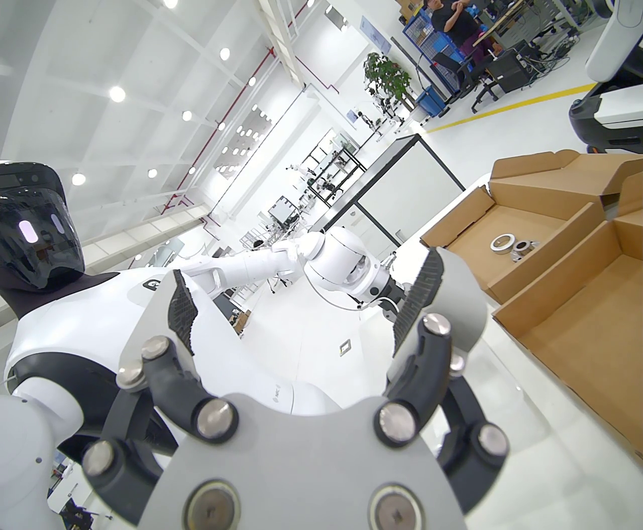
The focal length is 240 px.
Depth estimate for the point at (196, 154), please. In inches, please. Close to 217.0 inches.
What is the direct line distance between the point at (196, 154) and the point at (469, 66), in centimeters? 551.2 centimeters
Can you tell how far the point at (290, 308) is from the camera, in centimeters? Close to 392.0 centimeters.
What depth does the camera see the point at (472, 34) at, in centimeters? Roughly 303.7 centimeters from the viewpoint.
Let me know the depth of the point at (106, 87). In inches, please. About 119.5 inches from the camera.
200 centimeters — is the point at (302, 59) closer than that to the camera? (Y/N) N.
